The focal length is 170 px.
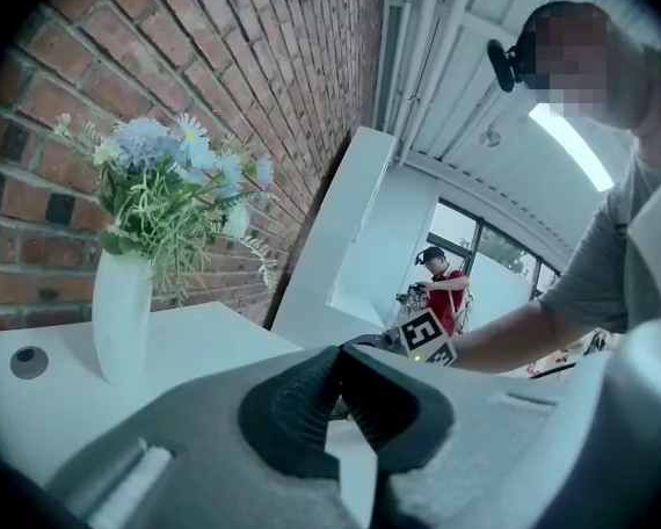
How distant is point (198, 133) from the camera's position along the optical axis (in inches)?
4.17

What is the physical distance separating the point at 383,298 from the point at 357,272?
0.479m

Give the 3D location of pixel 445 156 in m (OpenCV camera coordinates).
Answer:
(1.558, -1.490, 1.883)

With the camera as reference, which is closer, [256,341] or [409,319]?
[409,319]

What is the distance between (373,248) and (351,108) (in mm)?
1584

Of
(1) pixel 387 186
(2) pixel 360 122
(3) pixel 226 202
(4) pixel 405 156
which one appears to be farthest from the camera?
(1) pixel 387 186

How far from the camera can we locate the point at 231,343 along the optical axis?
34.2 cm

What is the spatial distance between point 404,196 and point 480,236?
1.519 meters

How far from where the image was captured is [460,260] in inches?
93.20

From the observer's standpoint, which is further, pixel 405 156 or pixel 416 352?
pixel 405 156

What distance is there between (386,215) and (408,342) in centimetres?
220.4

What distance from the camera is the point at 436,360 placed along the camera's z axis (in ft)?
0.647

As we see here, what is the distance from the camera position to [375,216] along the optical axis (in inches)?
86.88

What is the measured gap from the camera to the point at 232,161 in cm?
12.9

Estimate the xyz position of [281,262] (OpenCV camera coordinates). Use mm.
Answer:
(-274, -10, 959)

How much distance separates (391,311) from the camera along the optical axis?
7.066ft

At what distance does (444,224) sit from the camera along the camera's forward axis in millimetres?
2380

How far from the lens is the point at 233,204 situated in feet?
0.620

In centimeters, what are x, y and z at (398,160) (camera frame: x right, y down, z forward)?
(86.9, -135.6, 198.4)

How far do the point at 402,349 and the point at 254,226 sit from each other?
0.593m

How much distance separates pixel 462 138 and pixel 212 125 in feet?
7.953

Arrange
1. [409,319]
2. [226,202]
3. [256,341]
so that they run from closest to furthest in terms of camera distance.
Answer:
[226,202]
[409,319]
[256,341]

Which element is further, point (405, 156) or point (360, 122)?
point (405, 156)
